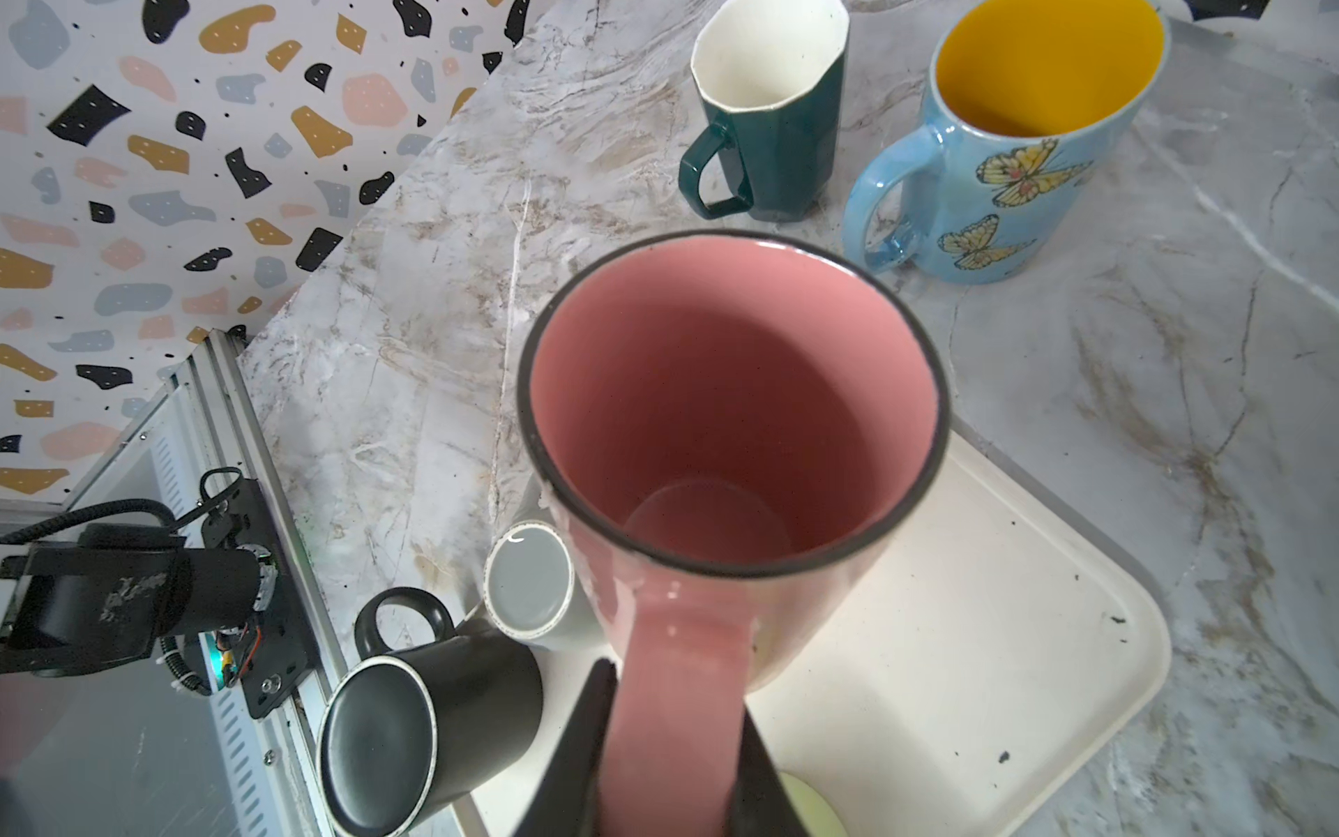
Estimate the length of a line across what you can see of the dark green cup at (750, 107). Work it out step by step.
Physical size ≈ 7.8 cm
Edge pixels: (702, 102), (838, 116)
Size in pixels = √((838 - 702)² + (116 - 102)²) = 137 px
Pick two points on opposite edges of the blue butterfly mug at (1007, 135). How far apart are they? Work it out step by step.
Physical size ≈ 8.3 cm
Edge pixels: (925, 85), (1084, 183)
Size in pixels = √((1084 - 925)² + (183 - 85)²) = 187 px
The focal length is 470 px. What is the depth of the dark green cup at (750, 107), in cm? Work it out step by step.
Depth = focal length × physical size / size in pixels = 470 × 7.8 / 137 = 26.8 cm
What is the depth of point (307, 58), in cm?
46.5
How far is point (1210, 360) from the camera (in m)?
0.249
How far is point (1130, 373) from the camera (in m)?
0.259
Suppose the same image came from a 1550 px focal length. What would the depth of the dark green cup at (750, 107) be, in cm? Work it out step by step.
Depth = focal length × physical size / size in pixels = 1550 × 7.8 / 137 = 88.2 cm
